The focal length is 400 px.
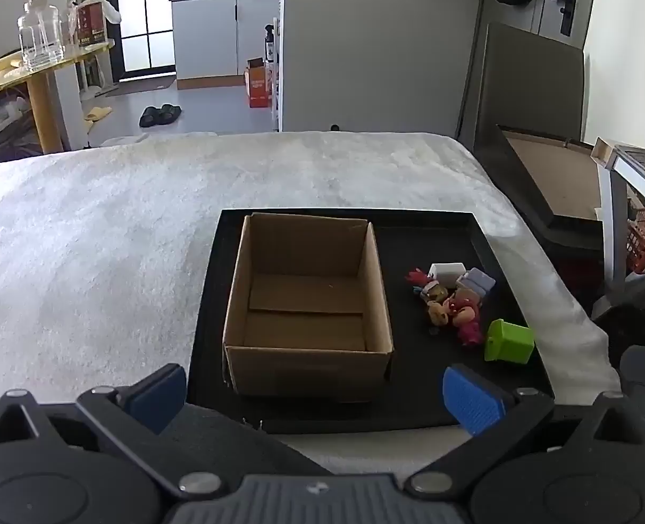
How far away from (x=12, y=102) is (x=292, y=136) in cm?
128.4

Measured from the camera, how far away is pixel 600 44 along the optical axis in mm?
784

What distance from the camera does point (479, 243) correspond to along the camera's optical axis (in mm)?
553

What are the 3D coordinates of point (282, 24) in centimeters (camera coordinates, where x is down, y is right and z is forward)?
(-97.0, -15.8, 140.2)

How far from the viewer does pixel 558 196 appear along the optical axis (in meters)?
0.715

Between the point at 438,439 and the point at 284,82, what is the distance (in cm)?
157.4

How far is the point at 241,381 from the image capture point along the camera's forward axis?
33.5cm

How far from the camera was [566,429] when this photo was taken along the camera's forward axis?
7.5 centimetres

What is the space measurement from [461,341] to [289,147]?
1.827ft

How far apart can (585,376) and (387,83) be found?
1543 mm

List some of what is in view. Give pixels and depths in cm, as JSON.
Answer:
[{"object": "round gold table", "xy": [28, 72], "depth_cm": 68.9}, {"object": "white blanket", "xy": [55, 264], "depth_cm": 49.9}, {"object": "white block", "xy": [446, 273], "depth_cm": 47.7}, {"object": "black tray", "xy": [427, 397], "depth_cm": 37.8}, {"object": "green cube", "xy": [509, 341], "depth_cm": 38.8}, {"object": "grey-lilac block", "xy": [477, 279], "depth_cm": 46.2}]

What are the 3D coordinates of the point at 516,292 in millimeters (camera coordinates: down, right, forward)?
(41, 263, 493)

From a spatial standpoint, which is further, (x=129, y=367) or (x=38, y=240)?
(x=38, y=240)

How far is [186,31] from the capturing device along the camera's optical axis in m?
2.234

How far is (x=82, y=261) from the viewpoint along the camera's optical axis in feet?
1.661

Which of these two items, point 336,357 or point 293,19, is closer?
point 336,357

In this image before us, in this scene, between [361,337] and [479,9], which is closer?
[361,337]

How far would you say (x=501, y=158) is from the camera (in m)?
0.819
